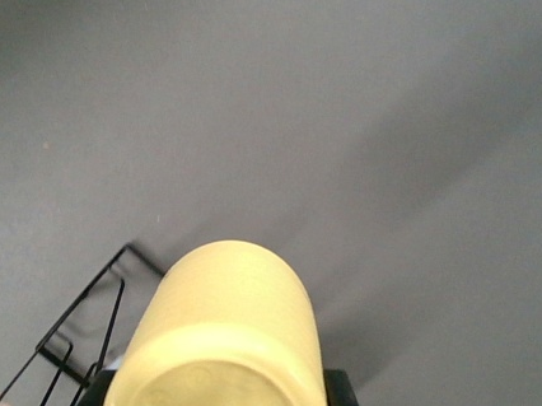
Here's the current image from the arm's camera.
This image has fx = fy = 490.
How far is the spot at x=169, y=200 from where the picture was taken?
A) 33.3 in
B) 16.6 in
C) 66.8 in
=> B
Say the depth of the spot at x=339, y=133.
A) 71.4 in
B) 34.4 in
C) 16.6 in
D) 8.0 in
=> C
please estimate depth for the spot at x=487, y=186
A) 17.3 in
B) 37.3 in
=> A
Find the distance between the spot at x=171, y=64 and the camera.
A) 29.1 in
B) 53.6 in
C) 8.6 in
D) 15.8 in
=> D
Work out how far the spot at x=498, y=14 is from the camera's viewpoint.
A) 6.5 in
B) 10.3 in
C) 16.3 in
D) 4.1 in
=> C
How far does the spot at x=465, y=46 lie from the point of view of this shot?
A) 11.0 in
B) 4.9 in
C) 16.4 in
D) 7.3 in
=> C
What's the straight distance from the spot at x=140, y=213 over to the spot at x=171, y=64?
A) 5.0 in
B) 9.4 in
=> A
